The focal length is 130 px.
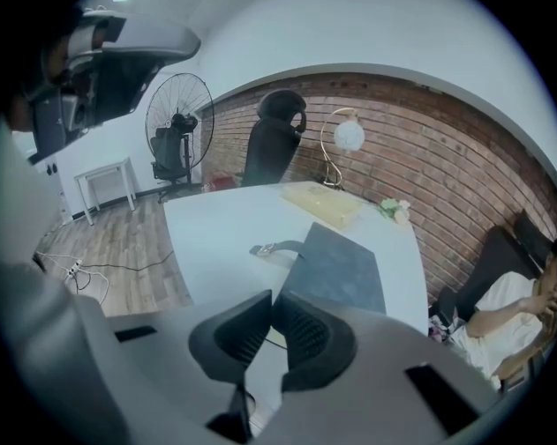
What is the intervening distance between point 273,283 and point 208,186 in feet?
6.330

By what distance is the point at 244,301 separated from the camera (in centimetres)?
7.9

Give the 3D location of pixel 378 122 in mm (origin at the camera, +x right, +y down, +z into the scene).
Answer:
(518, -522, 500)

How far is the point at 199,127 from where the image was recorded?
194.3 centimetres

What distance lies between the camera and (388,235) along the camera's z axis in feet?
1.151

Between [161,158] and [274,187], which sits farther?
[161,158]

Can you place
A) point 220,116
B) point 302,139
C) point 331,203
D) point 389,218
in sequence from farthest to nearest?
point 220,116, point 302,139, point 389,218, point 331,203

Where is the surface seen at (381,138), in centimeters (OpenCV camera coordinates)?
(53.3, -43.6, 51.9)

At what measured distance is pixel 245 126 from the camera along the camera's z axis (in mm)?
1179

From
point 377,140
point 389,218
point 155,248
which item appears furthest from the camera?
point 155,248

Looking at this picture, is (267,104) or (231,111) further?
(231,111)

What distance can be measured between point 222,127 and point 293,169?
130.4cm

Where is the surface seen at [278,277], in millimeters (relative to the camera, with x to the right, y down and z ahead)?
(0, 80, 186)

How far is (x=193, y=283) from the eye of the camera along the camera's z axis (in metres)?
0.151

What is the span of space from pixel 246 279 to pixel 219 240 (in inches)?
3.88

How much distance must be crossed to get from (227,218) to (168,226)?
130 millimetres

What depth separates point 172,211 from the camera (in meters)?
0.282

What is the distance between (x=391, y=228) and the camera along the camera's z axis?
402 millimetres

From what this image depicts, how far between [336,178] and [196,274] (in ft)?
2.310

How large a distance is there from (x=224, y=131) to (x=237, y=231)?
1796 mm

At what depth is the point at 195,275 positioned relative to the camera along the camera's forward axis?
162 millimetres

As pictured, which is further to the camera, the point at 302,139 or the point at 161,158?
the point at 161,158

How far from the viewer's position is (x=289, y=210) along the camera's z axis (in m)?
0.381
